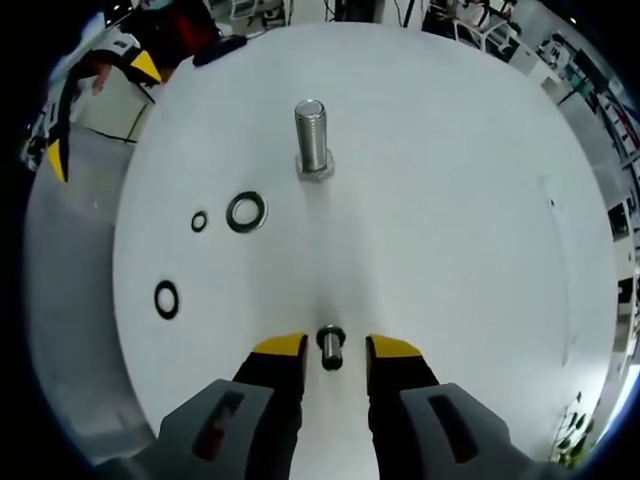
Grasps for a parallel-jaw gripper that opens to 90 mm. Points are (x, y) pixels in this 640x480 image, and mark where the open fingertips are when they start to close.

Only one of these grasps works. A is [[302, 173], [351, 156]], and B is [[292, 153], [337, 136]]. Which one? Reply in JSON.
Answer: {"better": "B", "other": "slips"}

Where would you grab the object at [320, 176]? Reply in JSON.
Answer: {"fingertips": [[283, 145], [341, 140]]}

